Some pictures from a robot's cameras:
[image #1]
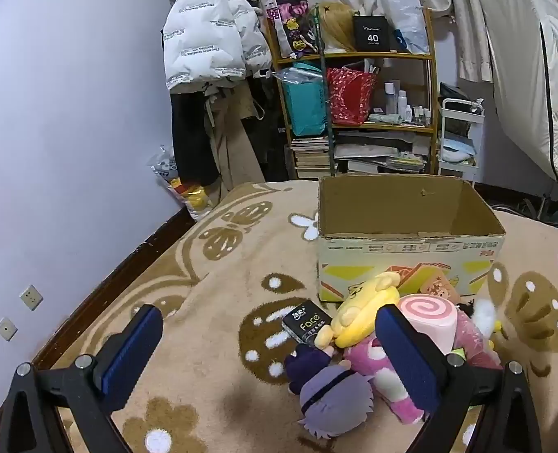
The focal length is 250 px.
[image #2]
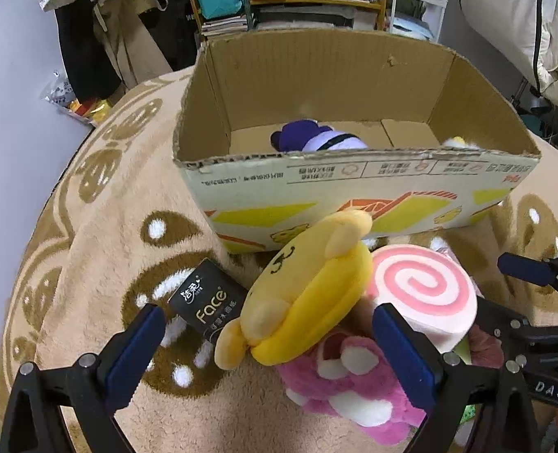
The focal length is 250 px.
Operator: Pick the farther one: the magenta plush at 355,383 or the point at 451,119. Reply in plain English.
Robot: Farther: the point at 451,119
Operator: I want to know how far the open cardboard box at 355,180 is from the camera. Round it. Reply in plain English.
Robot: Roughly 12 cm from the viewpoint.
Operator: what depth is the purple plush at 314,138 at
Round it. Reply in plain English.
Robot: Approximately 19 cm.
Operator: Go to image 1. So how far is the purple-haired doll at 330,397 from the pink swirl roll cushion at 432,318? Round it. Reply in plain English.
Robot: Roughly 12 cm.
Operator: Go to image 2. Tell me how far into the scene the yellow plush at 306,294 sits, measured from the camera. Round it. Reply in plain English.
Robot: The depth is 11 cm.
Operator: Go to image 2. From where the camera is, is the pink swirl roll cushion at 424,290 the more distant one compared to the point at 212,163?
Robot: Yes.
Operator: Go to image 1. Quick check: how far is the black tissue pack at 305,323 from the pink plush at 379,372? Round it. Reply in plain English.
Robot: That's roughly 11 cm.
